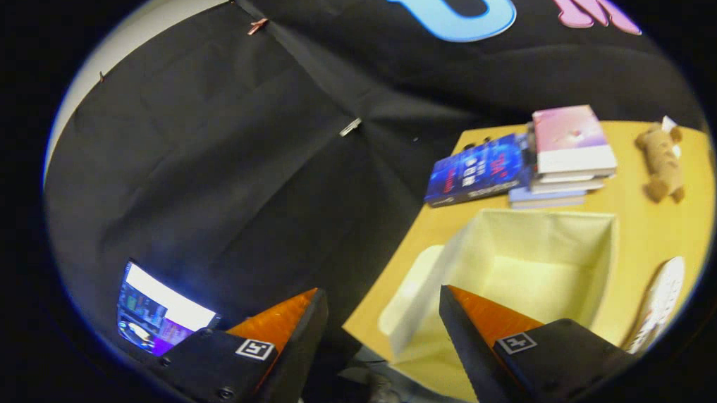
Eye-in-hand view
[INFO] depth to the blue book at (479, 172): 48.3 centimetres
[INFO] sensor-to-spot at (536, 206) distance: 37.1 centimetres
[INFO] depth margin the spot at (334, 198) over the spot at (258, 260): 15.1 centimetres
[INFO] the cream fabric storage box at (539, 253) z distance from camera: 27.0 centimetres
